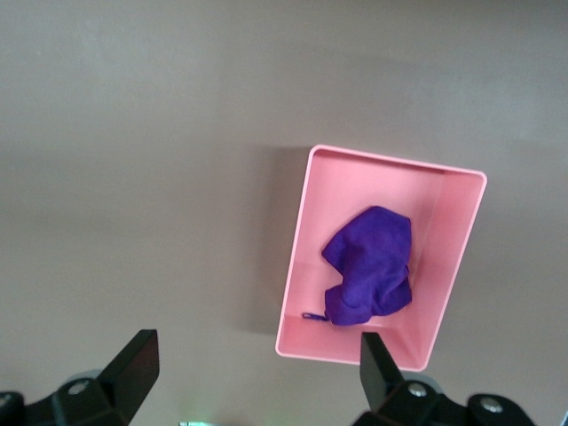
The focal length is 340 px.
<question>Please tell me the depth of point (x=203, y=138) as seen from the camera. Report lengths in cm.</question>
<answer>It's about 52.5 cm away.</answer>
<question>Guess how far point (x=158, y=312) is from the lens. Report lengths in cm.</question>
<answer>About 60.8 cm.</answer>
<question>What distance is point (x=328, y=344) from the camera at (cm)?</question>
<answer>It's 55.8 cm away.</answer>
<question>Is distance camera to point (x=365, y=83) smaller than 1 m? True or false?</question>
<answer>true</answer>
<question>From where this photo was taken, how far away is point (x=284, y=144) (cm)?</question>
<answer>Looks like 53.2 cm.</answer>
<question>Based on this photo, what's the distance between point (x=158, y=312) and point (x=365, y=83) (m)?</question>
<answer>Around 0.515 m, point to point.</answer>
